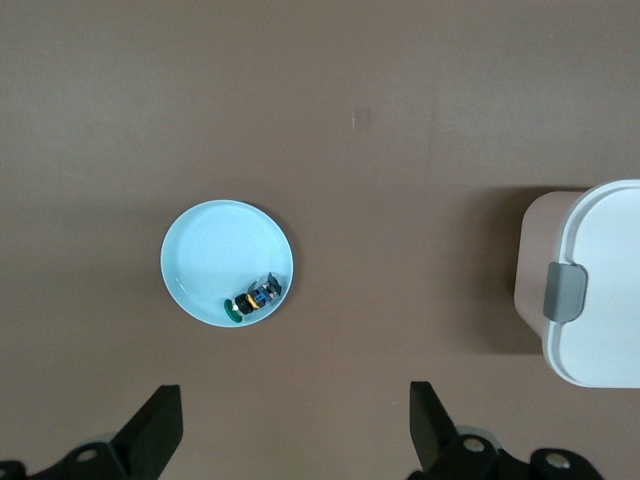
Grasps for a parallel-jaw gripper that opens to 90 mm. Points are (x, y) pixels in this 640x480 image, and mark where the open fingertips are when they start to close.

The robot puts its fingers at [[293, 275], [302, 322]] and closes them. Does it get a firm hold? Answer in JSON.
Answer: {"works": false, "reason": "finger_hits_object"}

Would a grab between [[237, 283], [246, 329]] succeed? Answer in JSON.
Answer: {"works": true}

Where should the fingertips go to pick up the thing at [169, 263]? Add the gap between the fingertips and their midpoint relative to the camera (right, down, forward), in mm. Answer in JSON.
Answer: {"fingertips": [[247, 279], [283, 308]], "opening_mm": 68, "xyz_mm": [-83, 72, 559]}

